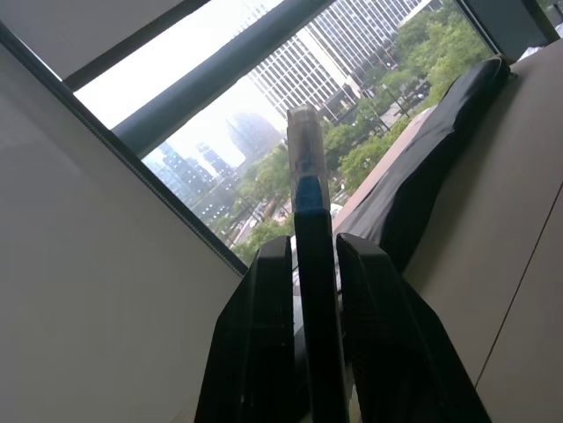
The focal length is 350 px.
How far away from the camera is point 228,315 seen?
0.228ft

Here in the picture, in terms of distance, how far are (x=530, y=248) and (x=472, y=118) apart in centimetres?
24.5

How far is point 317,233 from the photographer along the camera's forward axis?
84 mm

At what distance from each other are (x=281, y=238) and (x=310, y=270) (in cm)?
1.3

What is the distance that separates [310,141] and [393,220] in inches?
10.11

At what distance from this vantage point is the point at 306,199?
86mm

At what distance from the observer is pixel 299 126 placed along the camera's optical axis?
3.82 inches

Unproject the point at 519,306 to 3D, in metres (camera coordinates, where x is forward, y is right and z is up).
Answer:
(0.207, 0.144, -0.057)

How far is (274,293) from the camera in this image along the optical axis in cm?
7.0

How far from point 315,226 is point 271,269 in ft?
0.052

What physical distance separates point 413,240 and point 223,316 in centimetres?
29.7

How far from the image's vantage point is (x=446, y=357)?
0.200 ft

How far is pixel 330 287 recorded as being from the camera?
0.084 meters

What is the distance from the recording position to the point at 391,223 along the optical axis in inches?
12.96

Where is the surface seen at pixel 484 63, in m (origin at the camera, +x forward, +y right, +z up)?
(0.481, 0.285, 0.209)

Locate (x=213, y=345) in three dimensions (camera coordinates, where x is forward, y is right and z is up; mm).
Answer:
(66, -13, -25)

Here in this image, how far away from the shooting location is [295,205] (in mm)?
87
